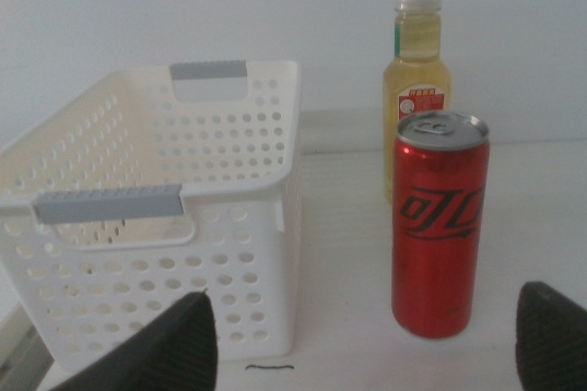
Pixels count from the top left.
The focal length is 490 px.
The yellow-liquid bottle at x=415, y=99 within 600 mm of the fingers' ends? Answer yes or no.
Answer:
Yes
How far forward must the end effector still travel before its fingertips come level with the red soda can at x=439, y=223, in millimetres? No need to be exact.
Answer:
158 mm
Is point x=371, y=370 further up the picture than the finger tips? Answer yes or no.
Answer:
No
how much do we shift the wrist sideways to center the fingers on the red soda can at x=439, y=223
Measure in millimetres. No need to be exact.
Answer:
Right 47 mm
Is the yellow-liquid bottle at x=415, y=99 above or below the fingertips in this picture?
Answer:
Above
